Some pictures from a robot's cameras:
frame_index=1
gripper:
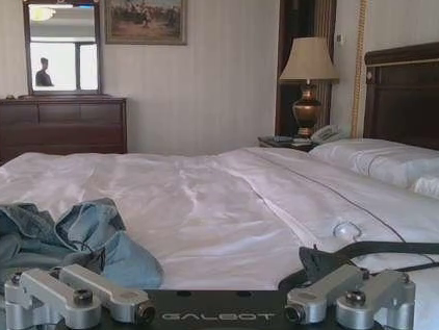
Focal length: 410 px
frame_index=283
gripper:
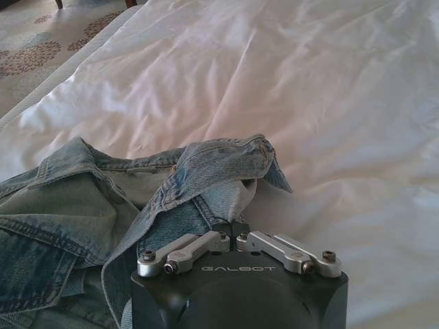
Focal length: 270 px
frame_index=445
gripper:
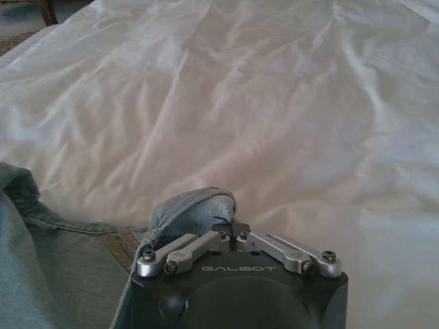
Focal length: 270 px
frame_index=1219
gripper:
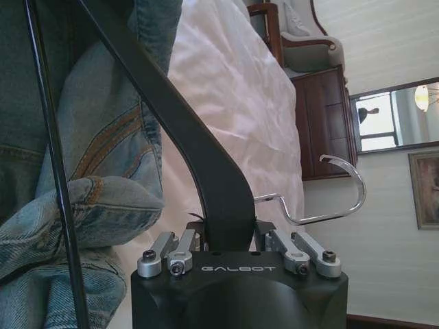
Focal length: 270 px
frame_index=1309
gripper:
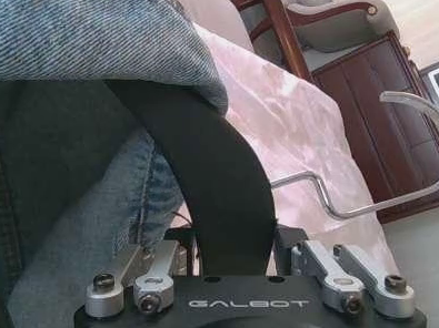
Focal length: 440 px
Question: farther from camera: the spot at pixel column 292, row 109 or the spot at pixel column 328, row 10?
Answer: The spot at pixel column 328, row 10.

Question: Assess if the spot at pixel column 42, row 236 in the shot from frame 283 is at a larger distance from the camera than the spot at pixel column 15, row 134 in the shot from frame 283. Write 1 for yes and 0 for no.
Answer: 0

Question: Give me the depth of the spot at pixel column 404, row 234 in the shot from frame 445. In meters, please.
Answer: 0.30 m.

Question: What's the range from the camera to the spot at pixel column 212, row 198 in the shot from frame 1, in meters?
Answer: 1.36 m.

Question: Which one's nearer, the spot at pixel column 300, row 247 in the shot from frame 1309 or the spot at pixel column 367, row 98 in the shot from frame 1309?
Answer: The spot at pixel column 300, row 247 in the shot from frame 1309.

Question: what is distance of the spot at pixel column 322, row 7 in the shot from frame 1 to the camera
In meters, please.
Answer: 3.25 m.

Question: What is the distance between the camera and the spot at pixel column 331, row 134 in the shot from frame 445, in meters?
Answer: 0.42 m.

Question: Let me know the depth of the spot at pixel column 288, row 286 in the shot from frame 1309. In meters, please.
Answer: 0.13 m.

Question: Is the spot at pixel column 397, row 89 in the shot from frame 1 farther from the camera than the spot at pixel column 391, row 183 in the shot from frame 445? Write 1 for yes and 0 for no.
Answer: 1

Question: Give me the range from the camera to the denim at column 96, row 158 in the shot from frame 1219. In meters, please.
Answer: 0.32 m.

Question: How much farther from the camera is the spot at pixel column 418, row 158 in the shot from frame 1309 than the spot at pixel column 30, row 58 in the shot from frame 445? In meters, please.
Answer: 2.09 m.

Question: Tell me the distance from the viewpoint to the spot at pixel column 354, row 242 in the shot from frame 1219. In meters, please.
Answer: 3.06 m.

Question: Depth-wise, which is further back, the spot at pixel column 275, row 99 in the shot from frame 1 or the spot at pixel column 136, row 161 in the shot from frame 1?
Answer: The spot at pixel column 275, row 99 in the shot from frame 1.

